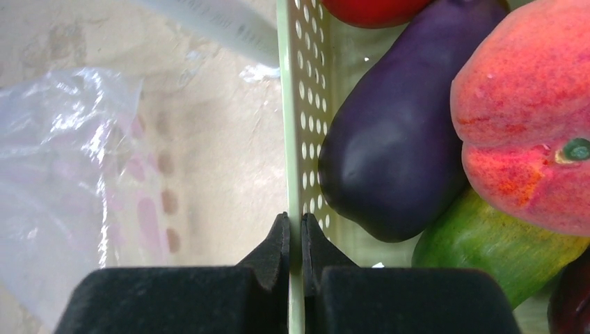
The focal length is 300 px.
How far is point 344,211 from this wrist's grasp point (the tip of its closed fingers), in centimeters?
2.4

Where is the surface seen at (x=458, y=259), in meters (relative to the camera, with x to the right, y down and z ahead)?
(0.073, 0.041, 0.138)

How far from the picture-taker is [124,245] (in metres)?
0.345

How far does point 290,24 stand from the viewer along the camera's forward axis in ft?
0.444

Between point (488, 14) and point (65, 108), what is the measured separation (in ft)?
1.468

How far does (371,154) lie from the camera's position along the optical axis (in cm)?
13.6

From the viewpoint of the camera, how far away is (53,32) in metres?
0.374

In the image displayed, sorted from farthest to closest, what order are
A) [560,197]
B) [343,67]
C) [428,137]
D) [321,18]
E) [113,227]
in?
[113,227] → [343,67] → [321,18] → [428,137] → [560,197]

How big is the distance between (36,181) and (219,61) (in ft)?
1.115

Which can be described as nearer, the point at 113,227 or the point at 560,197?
the point at 560,197

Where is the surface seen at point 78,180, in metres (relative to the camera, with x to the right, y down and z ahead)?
(-0.278, 0.012, 0.373)

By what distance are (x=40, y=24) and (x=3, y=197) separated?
0.263m

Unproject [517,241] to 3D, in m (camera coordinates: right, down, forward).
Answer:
(0.092, 0.030, 0.127)

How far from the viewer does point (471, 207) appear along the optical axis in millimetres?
140

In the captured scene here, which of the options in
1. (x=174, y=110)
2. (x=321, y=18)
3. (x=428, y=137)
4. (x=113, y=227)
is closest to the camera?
(x=428, y=137)

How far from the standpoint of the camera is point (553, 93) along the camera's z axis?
0.085 meters

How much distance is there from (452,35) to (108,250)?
40.5 cm

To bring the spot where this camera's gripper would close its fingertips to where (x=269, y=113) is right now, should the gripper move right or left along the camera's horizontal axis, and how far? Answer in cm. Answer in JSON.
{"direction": "left", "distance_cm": 2.4}

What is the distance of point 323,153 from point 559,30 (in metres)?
0.097

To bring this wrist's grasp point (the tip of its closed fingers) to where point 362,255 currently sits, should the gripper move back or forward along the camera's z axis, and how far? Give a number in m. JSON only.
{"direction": "forward", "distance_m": 0.067}

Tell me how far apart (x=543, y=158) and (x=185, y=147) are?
280 mm

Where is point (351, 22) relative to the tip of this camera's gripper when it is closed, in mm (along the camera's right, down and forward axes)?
(33, -116, 34)

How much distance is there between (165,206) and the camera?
0.315 meters

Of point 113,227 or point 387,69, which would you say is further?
point 113,227

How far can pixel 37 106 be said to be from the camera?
39.7cm

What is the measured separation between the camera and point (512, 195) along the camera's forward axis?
4.03 inches

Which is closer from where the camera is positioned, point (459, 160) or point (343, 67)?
point (459, 160)
